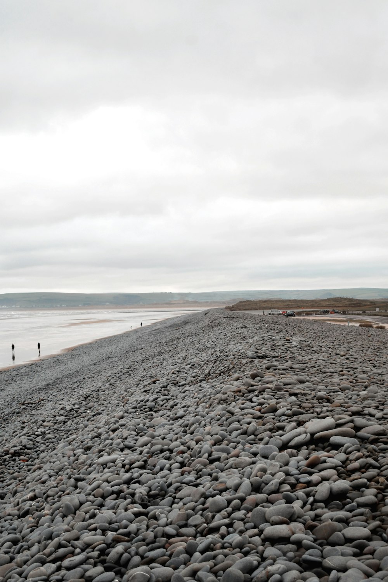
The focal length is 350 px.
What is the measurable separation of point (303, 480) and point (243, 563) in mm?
1179

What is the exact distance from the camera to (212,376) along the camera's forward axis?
907cm

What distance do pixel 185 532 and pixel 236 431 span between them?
1968 mm

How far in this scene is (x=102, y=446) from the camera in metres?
6.41

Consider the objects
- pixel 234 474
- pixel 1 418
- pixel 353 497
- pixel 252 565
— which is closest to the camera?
pixel 252 565

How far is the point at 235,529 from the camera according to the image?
3498mm

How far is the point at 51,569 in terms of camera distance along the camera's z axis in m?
3.46

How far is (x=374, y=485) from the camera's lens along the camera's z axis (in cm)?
363

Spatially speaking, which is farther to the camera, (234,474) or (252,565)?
(234,474)

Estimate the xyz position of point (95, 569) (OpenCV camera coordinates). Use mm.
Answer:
(-935, 2640, 3344)

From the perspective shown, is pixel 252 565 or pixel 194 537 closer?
pixel 252 565

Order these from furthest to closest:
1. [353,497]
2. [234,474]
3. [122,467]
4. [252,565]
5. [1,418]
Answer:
1. [1,418]
2. [122,467]
3. [234,474]
4. [353,497]
5. [252,565]

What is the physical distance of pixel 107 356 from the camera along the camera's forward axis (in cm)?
2234

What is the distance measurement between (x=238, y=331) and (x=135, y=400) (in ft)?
25.6

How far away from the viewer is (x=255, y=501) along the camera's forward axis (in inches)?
148

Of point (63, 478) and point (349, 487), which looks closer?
point (349, 487)

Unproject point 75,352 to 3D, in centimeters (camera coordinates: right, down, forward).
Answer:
(-952, 492, 2845)

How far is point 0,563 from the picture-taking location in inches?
156

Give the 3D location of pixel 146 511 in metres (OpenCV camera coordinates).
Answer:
(-0.55, 2.54, 4.08)

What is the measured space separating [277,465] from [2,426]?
10.6 metres

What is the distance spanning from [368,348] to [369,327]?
736 inches

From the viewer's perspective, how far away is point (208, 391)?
7.77 m

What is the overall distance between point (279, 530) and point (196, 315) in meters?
44.6
